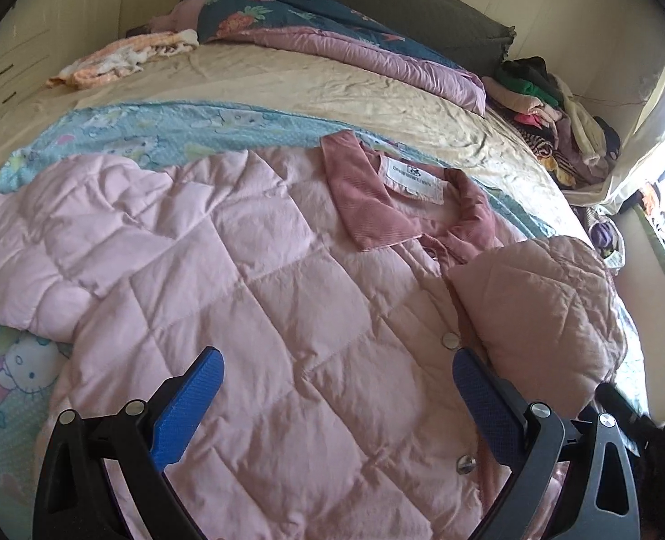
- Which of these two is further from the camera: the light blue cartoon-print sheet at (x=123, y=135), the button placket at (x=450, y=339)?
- the light blue cartoon-print sheet
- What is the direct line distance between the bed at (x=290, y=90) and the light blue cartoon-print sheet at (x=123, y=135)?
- approx. 349 mm
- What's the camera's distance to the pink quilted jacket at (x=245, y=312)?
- approx. 170 mm
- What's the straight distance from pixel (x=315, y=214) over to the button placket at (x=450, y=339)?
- approx. 155 mm
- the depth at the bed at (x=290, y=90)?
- approx. 490 mm
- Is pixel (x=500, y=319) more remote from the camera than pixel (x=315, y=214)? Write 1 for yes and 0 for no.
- 0
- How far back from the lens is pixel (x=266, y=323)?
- approx. 171 mm
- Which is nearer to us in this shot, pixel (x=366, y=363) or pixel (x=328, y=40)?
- pixel (x=366, y=363)
